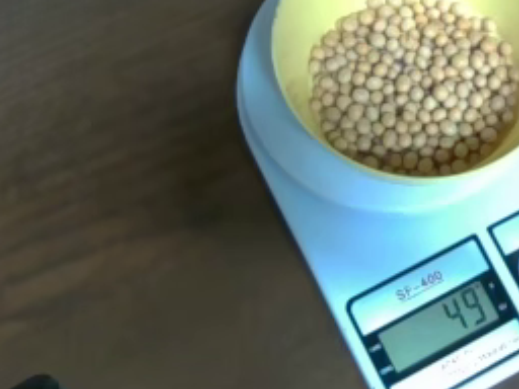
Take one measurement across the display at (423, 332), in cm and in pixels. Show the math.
Real size ≈ 5.1 cm
Opposite edges: (388, 352), (490, 298)
Size in pixels = √((490 − 388)² + (352 − 298)²) = 115 px
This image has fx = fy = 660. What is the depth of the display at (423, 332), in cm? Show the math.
Distance from the camera = focal length × real size / size in pixels = 660 × 5.1 / 115 = 29.3 cm
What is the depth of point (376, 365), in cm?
28.6
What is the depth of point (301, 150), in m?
0.28
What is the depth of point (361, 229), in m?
0.30
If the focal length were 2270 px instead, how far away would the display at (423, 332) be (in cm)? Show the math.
Distance from the camera = focal length × real size / size in pixels = 2270 × 5.1 / 115 = 100.7 cm
